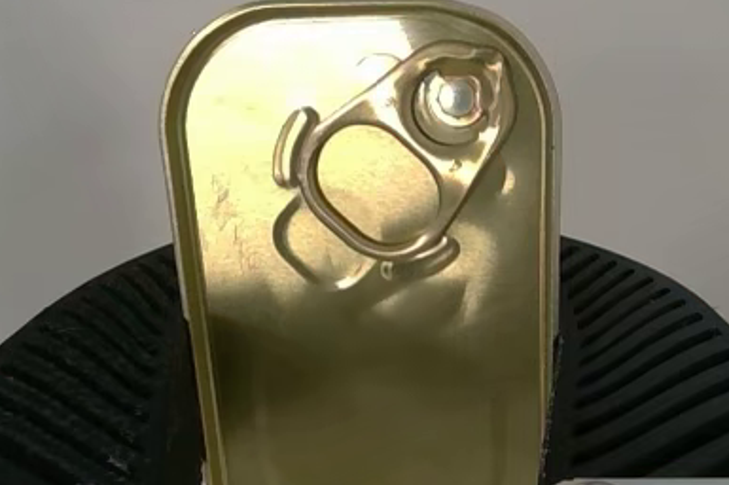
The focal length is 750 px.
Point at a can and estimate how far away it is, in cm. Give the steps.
Location: (364, 146)
Edge pixels: (186, 312), (555, 312)
Size in pixels = 555 - 186 = 369 px
True size ~ 4.9 cm
Depth = focal length * true size / size in pixels = 750 * 4.9 / 369 = 10.0 cm
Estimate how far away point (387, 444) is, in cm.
10.3
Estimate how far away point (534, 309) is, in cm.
9.7
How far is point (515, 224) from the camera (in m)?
0.095
